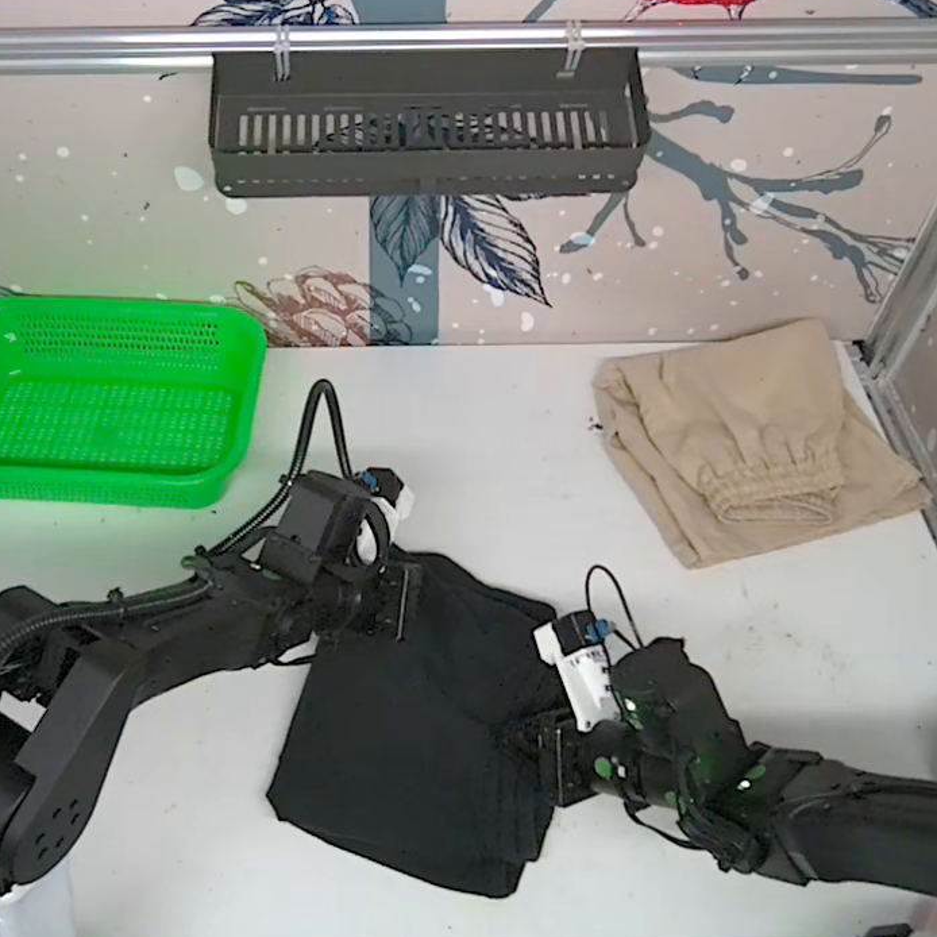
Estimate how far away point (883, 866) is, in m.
0.56
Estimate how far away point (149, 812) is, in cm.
87.7
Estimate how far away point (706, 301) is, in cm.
122.2
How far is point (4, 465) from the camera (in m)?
1.13
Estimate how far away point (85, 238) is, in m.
1.14
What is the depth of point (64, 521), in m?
1.07
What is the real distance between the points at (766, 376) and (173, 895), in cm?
84.0
